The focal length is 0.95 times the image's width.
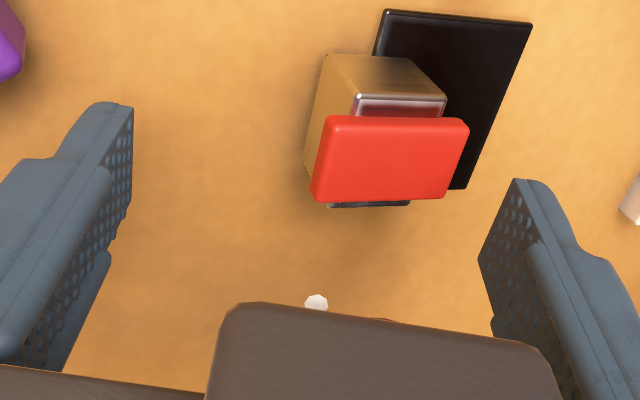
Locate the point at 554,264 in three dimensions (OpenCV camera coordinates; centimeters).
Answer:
(4.9, 1.3, 12.7)

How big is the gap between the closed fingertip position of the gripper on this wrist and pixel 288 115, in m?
0.05

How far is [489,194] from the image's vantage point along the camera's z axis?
0.25 m

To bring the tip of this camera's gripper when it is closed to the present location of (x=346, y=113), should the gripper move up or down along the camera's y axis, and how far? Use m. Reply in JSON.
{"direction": "up", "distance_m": 0.021}

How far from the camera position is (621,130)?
0.830 ft

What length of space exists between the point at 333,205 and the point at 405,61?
50 mm

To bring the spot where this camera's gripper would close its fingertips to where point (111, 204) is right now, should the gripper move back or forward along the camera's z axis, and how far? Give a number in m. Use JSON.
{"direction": "back", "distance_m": 0.021}

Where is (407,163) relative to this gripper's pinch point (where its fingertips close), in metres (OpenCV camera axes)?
(0.025, -0.007, 0.017)

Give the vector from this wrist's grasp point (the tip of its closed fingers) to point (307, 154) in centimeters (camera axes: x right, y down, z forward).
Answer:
(-0.4, -1.2, 3.9)

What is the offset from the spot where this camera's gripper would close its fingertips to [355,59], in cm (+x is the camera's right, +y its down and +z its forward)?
(1.1, -3.9, 2.4)

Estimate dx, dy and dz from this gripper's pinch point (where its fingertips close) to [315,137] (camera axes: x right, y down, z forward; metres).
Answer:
(-0.001, -0.016, 0.032)

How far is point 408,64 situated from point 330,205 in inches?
1.95

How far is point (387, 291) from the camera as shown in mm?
268

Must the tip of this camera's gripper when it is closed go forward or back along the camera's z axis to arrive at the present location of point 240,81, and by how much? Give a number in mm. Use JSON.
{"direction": "forward", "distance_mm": 25}

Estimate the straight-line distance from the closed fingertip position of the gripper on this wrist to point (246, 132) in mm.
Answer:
47

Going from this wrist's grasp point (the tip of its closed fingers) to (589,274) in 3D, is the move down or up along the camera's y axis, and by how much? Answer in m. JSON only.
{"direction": "down", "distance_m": 0.018}

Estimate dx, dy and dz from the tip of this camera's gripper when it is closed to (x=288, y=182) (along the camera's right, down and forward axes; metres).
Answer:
(-0.011, -0.003, 0.054)

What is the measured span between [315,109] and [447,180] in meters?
0.05

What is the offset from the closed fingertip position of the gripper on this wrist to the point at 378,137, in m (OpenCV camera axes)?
(0.016, -0.014, 0.008)

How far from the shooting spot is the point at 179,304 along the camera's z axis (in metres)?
0.23
